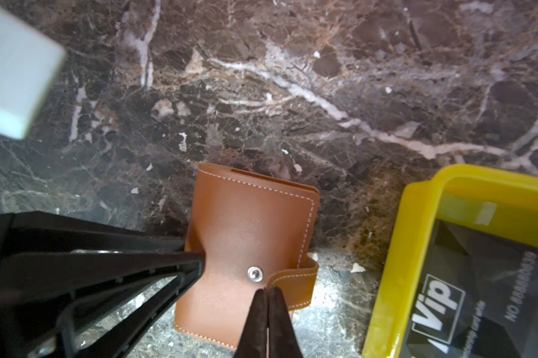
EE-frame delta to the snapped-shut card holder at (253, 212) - 6 mm to the left, 20 mm up, 35 mm forward.
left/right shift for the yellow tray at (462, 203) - 112 mm to the right.
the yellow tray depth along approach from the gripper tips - 35 mm.
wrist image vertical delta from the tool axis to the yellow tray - 26 mm up.
